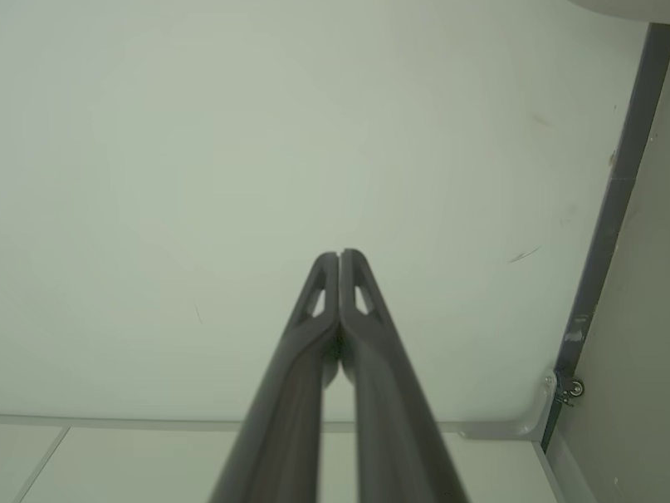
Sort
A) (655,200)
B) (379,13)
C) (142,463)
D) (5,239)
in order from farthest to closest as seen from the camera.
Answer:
1. (142,463)
2. (5,239)
3. (655,200)
4. (379,13)

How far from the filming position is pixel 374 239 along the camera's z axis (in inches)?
31.51

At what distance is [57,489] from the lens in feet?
2.784

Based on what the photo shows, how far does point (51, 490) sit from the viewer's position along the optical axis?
845 millimetres

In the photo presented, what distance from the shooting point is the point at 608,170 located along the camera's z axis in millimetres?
736

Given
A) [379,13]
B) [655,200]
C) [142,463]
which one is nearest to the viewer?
[379,13]

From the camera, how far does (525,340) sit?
0.919m

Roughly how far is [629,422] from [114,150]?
3.456 ft

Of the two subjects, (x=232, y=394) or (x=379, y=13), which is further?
(x=232, y=394)

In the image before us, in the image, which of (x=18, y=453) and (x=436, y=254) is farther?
(x=18, y=453)

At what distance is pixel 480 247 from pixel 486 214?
0.229ft

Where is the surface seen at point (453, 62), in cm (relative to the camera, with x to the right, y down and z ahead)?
(18.4, -29.4, 64.8)

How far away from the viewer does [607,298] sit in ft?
2.715

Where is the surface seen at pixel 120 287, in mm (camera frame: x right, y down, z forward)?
(-448, 75, 842)

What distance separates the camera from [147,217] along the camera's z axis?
0.769 m

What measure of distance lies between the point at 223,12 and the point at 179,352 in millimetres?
698

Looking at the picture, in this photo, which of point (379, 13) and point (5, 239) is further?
point (5, 239)

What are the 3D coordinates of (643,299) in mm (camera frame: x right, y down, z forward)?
(537, 84, 733)

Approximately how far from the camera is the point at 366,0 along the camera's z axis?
0.604 metres

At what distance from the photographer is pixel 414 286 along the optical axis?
0.852 m

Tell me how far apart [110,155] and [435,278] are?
0.653 m

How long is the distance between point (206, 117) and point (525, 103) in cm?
52.5

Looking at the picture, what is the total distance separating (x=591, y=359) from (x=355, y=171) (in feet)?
2.102
